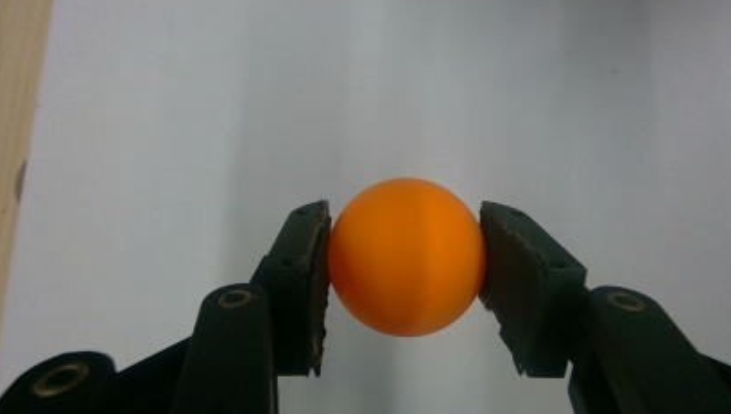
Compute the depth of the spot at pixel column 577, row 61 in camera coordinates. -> 0.206 metres or so.
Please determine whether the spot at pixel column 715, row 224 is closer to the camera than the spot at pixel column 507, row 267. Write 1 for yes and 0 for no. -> 0
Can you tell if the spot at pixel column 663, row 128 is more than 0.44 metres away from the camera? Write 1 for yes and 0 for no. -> 0
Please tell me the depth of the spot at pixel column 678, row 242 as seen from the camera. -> 0.184 metres, roughly.
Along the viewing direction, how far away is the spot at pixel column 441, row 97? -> 0.220 metres or so.
